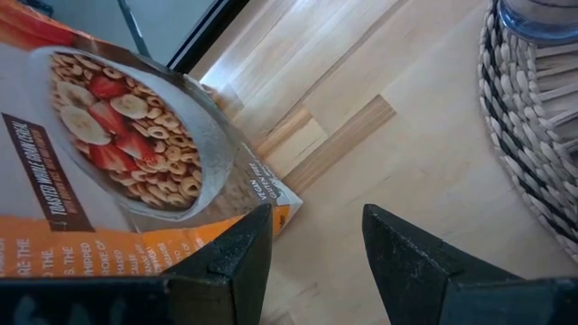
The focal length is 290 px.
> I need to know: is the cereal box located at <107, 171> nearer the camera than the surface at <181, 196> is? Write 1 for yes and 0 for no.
1
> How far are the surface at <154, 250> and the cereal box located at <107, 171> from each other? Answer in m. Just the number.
0.051
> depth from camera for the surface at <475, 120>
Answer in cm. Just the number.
19.6
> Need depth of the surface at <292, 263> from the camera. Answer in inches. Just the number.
9.8
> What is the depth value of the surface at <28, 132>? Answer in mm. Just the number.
132
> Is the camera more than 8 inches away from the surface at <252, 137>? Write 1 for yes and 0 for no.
1
